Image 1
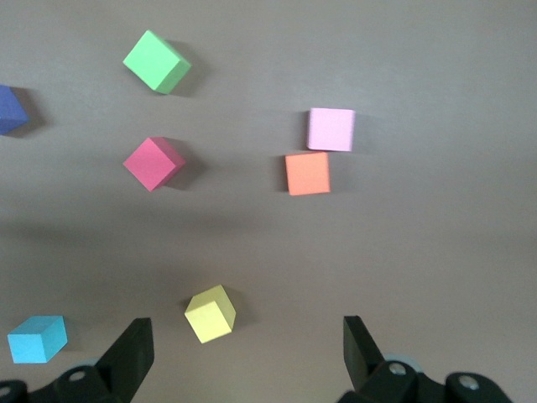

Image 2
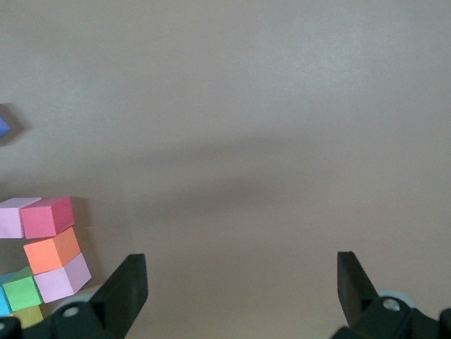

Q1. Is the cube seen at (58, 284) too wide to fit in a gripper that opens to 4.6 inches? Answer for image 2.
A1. nope

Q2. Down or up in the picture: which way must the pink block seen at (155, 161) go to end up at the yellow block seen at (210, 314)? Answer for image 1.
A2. down

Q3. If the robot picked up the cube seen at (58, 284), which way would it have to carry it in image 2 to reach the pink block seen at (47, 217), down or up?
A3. up

